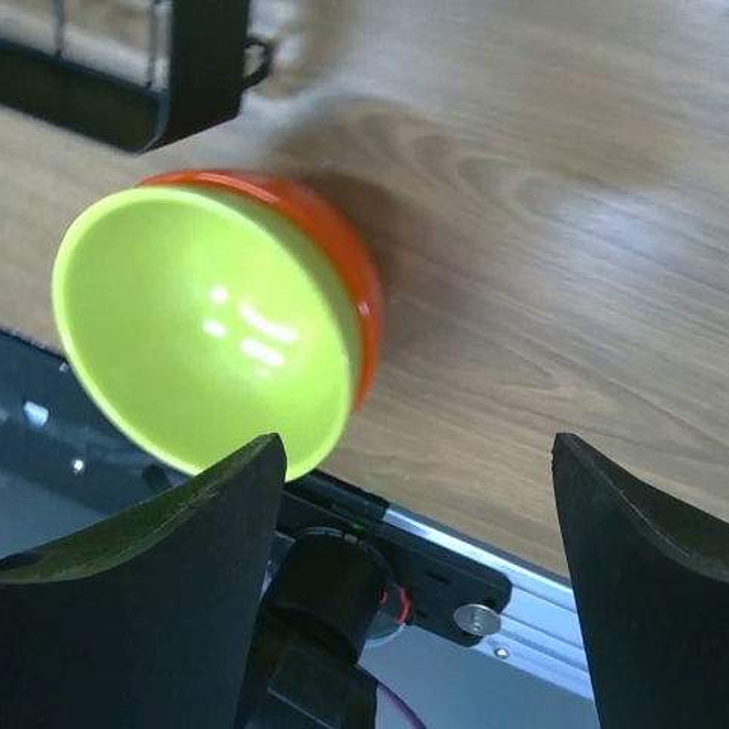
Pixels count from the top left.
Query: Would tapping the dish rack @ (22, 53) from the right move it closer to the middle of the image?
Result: No.
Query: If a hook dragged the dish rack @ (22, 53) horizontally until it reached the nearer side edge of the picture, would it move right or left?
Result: Left.
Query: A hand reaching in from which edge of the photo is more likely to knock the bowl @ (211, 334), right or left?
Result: Left.
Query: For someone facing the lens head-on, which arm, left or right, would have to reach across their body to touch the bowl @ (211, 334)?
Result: Left.
